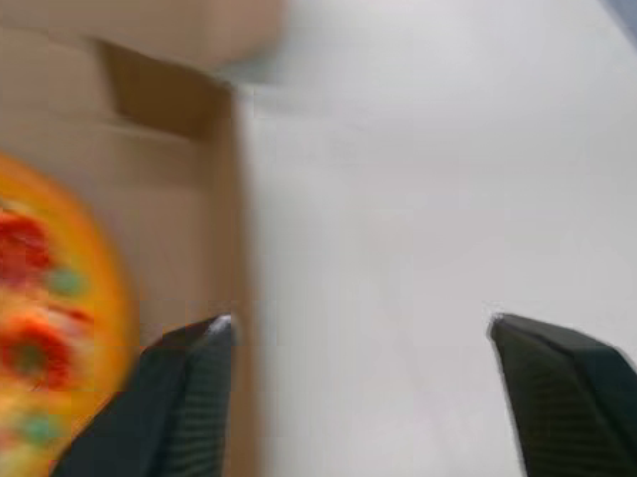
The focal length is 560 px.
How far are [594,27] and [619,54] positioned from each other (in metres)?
0.04

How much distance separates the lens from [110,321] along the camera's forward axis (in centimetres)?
22.0

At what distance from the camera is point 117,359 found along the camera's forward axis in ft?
0.70

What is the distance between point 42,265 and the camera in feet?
0.73

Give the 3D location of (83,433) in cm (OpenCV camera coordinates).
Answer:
(-2.7, 2.3, 6.3)

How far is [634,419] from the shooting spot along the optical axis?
64mm

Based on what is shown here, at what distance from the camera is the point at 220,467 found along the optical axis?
0.273ft

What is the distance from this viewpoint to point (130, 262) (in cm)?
25.3

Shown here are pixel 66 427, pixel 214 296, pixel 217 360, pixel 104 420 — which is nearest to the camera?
pixel 104 420

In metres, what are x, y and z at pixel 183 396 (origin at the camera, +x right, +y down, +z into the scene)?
(-0.017, 0.020, 0.068)

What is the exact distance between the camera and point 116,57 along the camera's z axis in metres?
0.27

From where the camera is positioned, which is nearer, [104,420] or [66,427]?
[104,420]

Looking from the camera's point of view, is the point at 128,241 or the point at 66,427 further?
the point at 128,241

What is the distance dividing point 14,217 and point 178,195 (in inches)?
2.90

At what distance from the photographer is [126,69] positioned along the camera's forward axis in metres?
0.27

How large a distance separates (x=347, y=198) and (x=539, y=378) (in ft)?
0.79

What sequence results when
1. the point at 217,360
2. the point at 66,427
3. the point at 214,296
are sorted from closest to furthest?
1. the point at 217,360
2. the point at 66,427
3. the point at 214,296

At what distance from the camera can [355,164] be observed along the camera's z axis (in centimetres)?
33.6

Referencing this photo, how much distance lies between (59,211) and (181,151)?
0.243ft

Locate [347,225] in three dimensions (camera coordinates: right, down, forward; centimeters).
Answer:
(1.5, -0.7, 30.5)

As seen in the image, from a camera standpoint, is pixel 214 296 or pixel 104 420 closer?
pixel 104 420

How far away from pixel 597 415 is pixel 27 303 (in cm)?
20.8

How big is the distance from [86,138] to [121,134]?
0.056 feet
